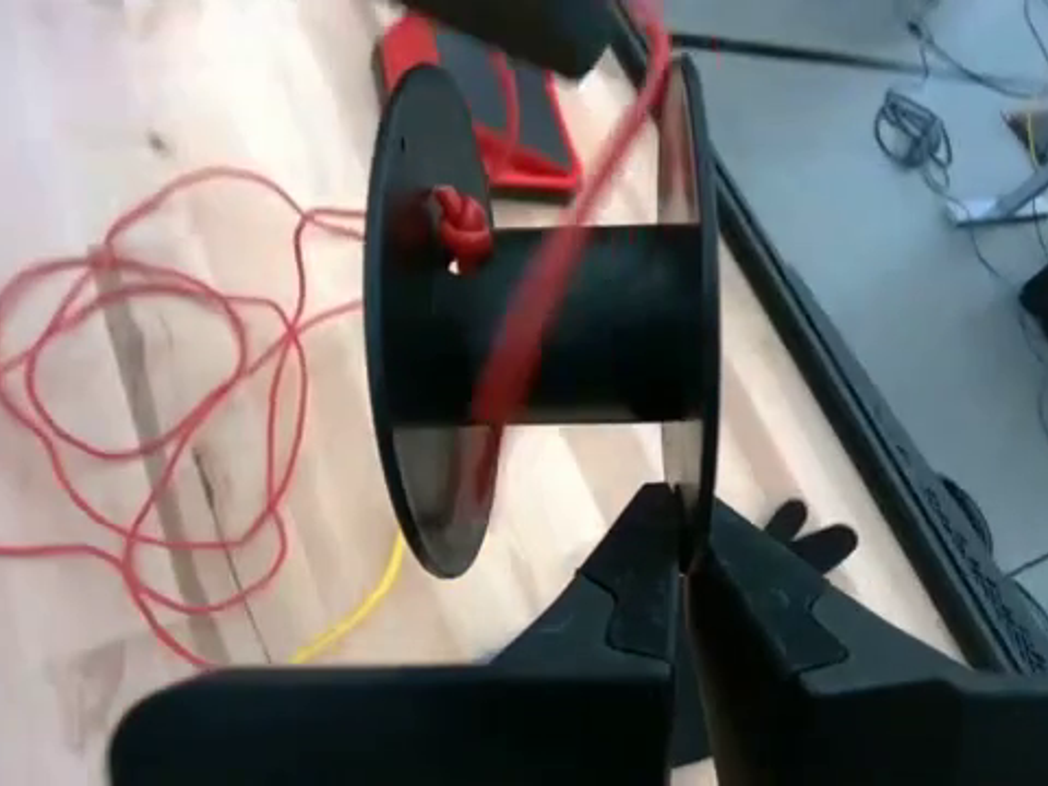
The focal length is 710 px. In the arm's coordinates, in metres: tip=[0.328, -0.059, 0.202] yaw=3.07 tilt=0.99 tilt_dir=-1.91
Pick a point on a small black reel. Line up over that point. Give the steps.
Small black reel: pixel (627, 367)
Going straight down, the gripper lands at: (431, 719)
Offset right in the image ~ -0.017 m (measured parallel to the ground, though from here the point appears right of the landing spot)
Offset up in the image ~ 0.013 m
Image right, in the arm's axes = (cos(yaw), sin(yaw)) = (cos(3.07), sin(3.07)) = (-0.997, 0.072)
Image up, in the arm's axes = (-sin(yaw), cos(yaw)) = (-0.072, -0.997)
Move = offset right * image right + offset up * image up = -0.017 * (-0.997, 0.072) + 0.013 * (-0.072, -0.997) = (0.016, -0.014) m
New position = tip + move = (0.328, -0.059) + (0.016, -0.014) = (0.344, -0.073) m
Length of the move = sqrt(0.016**2 + (-0.014)**2) = 0.021 m
Lined up before the move (within 0.02 m)? 0.021 >= 0.02, so no
